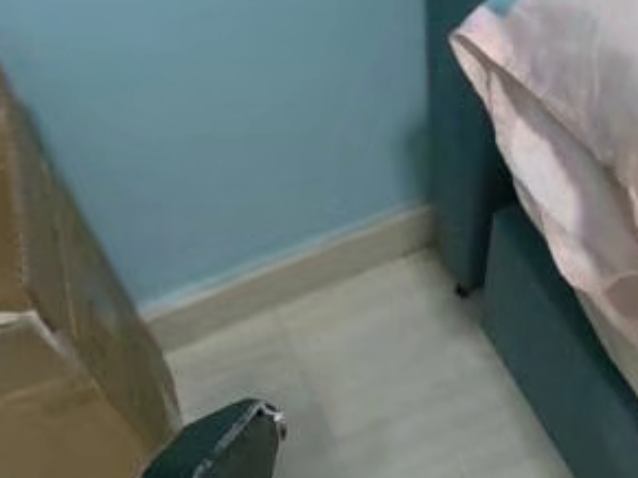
- Where along the depth axis is the spot at (608, 404), counting from the camera?
A. 477 mm
B. 674 mm
- B
- Determine the distance from the spot at (80, 178) to the spot at (470, 42).
A. 177 mm
B. 358 mm
C. 725 mm
D. 1469 mm
- B
- What depth would a depth sensor at the camera report for the spot at (617, 14)?
A. 265 mm
B. 857 mm
C. 1542 mm
D. 476 mm
- D
- How much is the distance from the spot at (617, 14) to the spot at (292, 237)?
A. 805 mm
B. 488 mm
- B
- Hey, which is nearer the camera, the spot at (470, 42) or the spot at (152, 215)?
A. the spot at (152, 215)
B. the spot at (470, 42)
- B
- What depth would a depth sensor at the camera report for the spot at (292, 237)?
A. 351 mm
B. 911 mm
C. 1469 mm
D. 565 mm
- B
